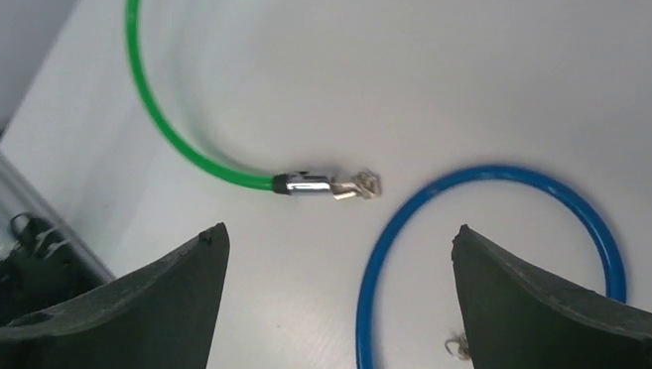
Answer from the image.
> From where this photo was taken, how far away is the point at (235, 97) in m? Number only.
0.440
> From where this photo was taken, how far away is the point at (554, 204) in m? Number only.
0.303
> From where this photo was taken, how far away is the point at (560, 235) in m? Number only.
0.298
> From where this photo was taken, how far away is the point at (301, 6) in m? Number only.
0.426
> From where this photo was taken, how far away is the point at (355, 169) in m? Number only.
0.372
> From where this photo was taken, how far away is the point at (369, 124) in m? Number only.
0.374
